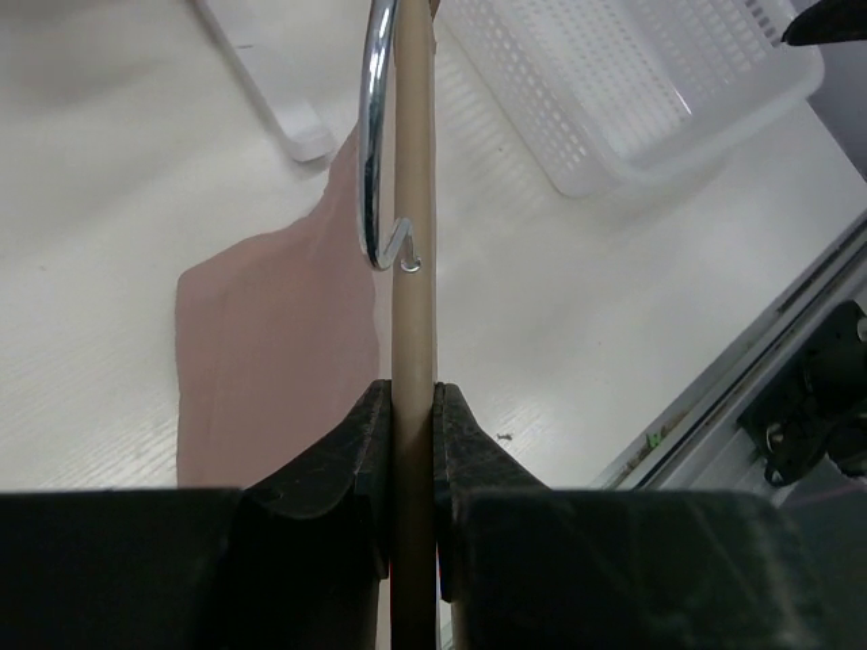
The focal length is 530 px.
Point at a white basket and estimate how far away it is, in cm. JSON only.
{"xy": [621, 91], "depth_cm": 49.7}
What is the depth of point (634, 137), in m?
0.489
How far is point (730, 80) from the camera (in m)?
0.481
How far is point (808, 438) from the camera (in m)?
0.458
